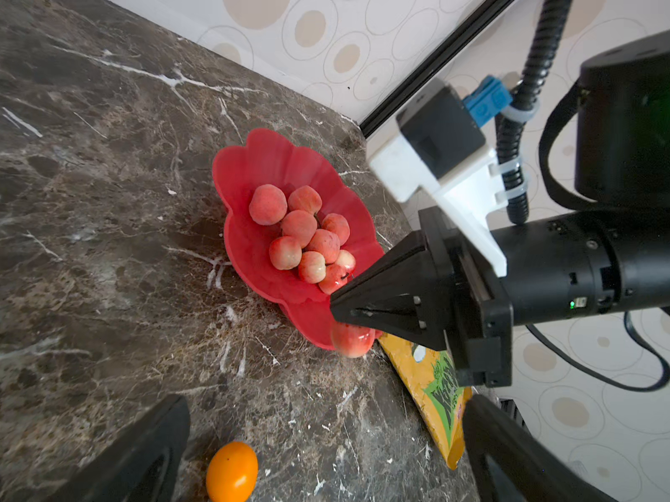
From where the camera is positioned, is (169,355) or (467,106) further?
(169,355)

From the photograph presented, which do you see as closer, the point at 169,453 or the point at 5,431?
the point at 169,453

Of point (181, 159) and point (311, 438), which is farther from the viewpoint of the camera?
point (181, 159)

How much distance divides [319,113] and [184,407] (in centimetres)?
59.0

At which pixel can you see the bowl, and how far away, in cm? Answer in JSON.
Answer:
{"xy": [256, 147], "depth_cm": 31.1}

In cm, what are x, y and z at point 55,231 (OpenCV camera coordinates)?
(-19.1, -1.2, 18.4)

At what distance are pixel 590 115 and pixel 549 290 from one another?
81 mm

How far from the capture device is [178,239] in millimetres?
246

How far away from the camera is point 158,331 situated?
20.4 centimetres

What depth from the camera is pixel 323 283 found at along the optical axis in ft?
1.099

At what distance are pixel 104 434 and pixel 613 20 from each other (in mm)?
885

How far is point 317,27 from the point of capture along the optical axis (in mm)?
489

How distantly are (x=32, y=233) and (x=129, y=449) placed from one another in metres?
0.190

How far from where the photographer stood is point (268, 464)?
0.220 metres

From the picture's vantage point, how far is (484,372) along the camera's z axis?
15.8cm

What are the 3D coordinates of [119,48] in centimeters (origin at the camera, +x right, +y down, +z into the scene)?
(-22.9, -20.2, 29.0)

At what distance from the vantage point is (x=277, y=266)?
0.976ft

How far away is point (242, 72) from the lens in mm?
446
